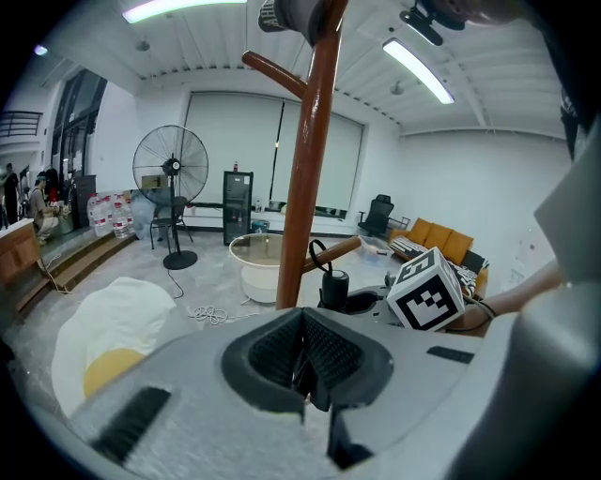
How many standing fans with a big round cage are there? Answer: Just one.
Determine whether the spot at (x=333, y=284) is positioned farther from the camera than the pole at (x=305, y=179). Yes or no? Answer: Yes.
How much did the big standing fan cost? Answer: The photo can't tell me that.
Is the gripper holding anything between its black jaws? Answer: No, its jaws look empty, though a brown wooden rack stands just beyond them.
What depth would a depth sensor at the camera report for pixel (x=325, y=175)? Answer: Approximately 272cm.
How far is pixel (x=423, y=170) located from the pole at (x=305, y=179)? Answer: Approximately 359cm.
